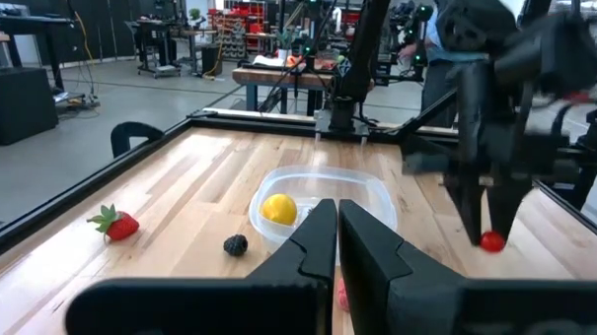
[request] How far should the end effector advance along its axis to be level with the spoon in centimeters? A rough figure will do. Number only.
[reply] no spoon in this image
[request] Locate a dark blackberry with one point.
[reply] x=235, y=245
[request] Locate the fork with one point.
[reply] fork not found
